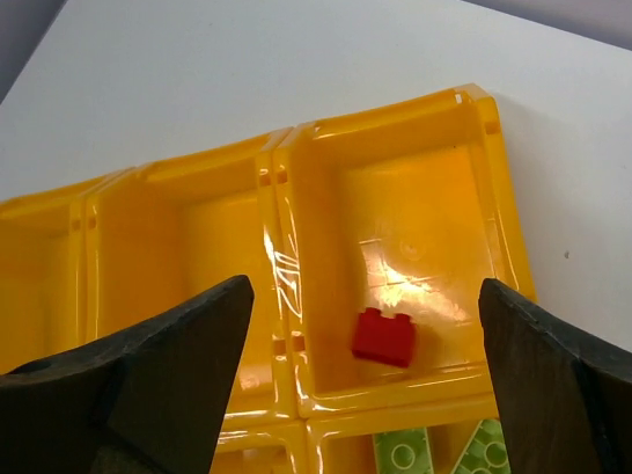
How far laterally do the gripper fingers have to travel to be aligned with the green legos located at (405,458)? 20 mm to the right
How far is the green legos located at (405,458) from where the picture was taken? 246 mm
